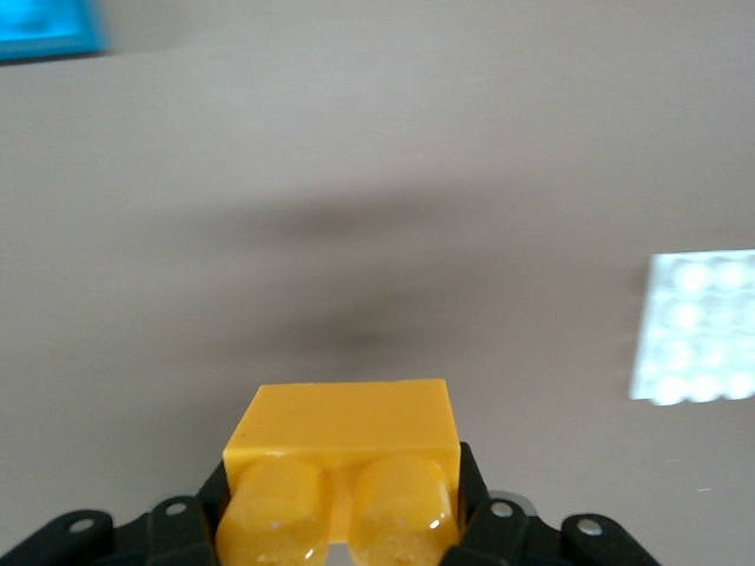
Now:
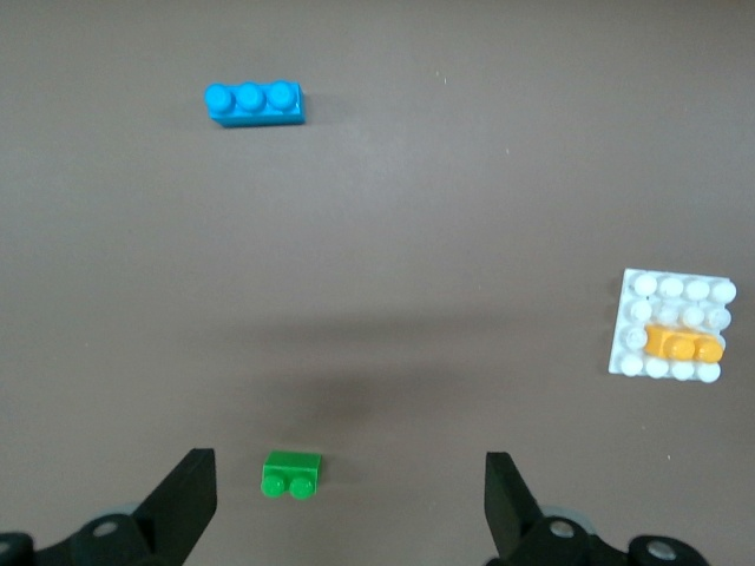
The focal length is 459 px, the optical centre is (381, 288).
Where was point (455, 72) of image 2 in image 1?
out of view
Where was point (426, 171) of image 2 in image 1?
[340, 128]
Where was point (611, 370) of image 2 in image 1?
[637, 395]
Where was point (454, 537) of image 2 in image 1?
out of view
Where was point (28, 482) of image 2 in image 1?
out of view
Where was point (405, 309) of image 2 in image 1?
[333, 350]
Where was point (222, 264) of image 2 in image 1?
[21, 317]
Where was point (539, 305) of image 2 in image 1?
[535, 321]
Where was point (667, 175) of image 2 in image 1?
[733, 99]
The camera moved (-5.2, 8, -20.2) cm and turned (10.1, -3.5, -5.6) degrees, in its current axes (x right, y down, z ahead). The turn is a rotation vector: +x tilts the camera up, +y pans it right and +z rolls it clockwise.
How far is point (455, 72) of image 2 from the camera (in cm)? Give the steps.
Match in image 1: out of view, so can't triangulate
Depth by eye ≈ 50.3 cm
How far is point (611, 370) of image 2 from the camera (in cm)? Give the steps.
Match in image 1: (637, 395)
Lens distortion: small
Without the rotation = (637, 395) rotated by (-10.1, 3.5, 5.6) degrees = (677, 520)
Shift in y = 520 - 370 = 150 px
Pixels from centre = 520 - 288 = 232 px
Depth = (focal length × move down - pixels from centre × move ahead) / shift = (459 × 8 - 232 × (-20.2)) / 150 = (3672 - (-4686.4)) / 150 = 8358.4 / 150 = 55.7 cm
